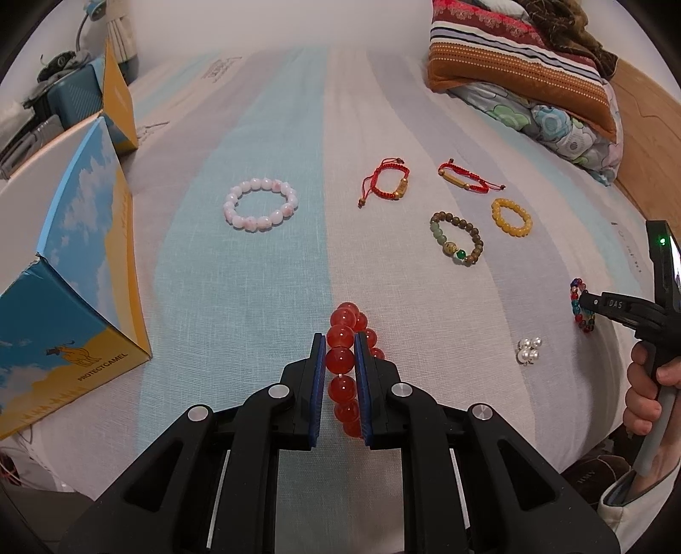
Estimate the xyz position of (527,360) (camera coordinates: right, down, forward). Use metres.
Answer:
(0.157, 0.066, 0.168)

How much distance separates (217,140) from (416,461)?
0.416 m

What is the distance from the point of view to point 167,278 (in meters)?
0.182

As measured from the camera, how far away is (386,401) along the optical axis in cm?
7.4

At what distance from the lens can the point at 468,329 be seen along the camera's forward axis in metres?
0.183

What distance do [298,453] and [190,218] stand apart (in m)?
0.219

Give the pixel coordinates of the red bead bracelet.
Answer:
[346, 358]

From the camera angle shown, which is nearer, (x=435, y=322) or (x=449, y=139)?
(x=435, y=322)

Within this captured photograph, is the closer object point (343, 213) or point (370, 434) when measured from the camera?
point (370, 434)

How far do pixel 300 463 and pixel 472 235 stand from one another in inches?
9.66

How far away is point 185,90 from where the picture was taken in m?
0.521

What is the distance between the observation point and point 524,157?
0.430 m

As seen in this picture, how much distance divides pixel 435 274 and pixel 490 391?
0.105m

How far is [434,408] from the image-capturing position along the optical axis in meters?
0.067

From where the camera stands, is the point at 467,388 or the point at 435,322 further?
the point at 435,322

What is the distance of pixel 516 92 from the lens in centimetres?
49.6

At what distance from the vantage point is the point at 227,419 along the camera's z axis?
0.228 ft

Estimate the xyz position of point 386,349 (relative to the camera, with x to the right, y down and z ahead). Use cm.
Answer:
(3.3, 4.6, 17.0)
